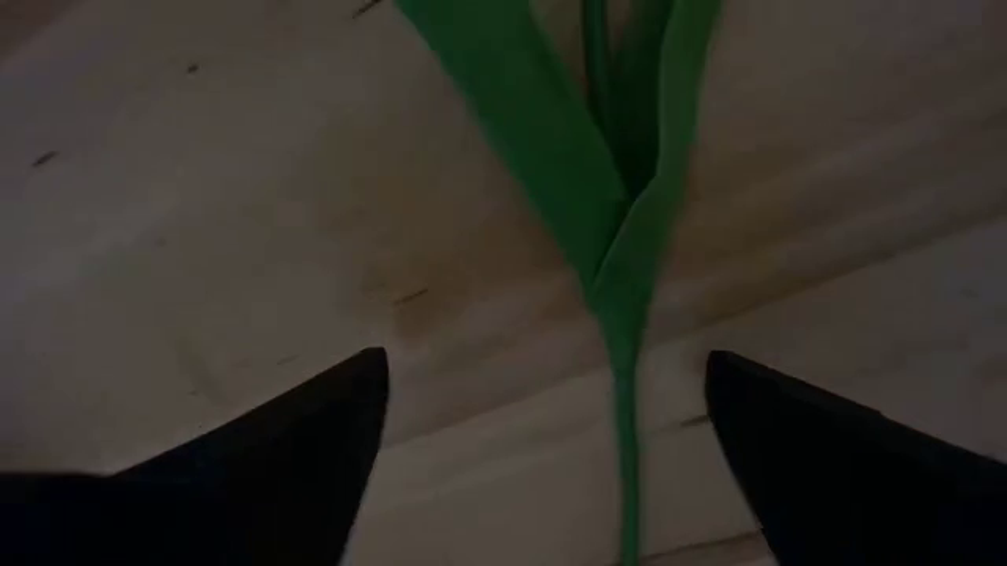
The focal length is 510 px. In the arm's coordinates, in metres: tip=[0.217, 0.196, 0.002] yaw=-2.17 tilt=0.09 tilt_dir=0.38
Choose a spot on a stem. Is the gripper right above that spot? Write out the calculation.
Stem: pixel (628, 425)
Where the gripper would land: (553, 362)
Error right in the picture ≈ 0.018 m
Error up in the picture ≈ -0.016 m
Picture right, in the arm's axes = (cos(yaw), sin(yaw)) = (cos(-2.17), sin(-2.17)) = (-0.564, -0.826)
Picture up, in the arm's axes = (-sin(yaw), cos(yaw)) = (0.826, -0.564)
Move = error right × picture right + error up × picture up = 0.018 × (-0.564, -0.826) + (-0.016) × (0.826, -0.564) = (-0.023, -0.006) m
Target = tip + move = (0.217, 0.196) + (-0.023, -0.006) = (0.194, 0.190) m
Distance to move = √((-0.023)² + (-0.006)²) = 0.024 m
Lined up (within 0.02 m)? 0.024 ≥ 0.02, so no
